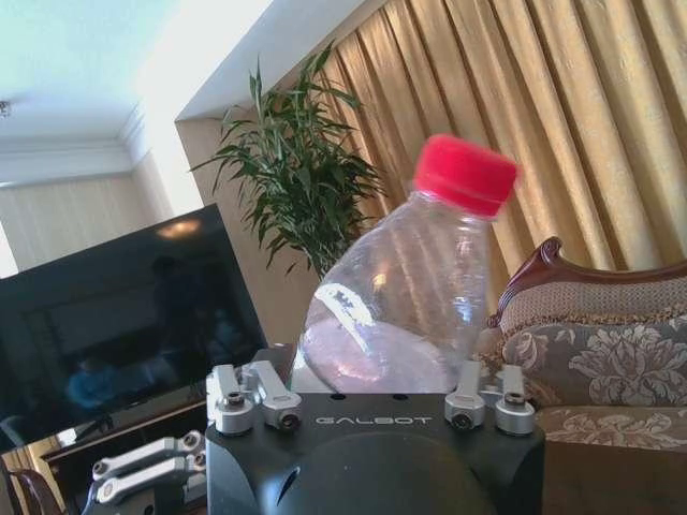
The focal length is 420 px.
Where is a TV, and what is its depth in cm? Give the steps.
Position in the image: (111, 326)
Opposite edges: (82, 251), (135, 403)
Apparent span = √((135 - 82)² + (403 - 251)²) = 161 px
Real span ≈ 88.8 cm
Distance from the camera = focal length × real span / apparent span = 420 × 88.8 / 161 = 231.7 cm
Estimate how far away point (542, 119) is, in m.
1.948
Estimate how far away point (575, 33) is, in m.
1.770
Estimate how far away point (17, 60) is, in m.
2.006
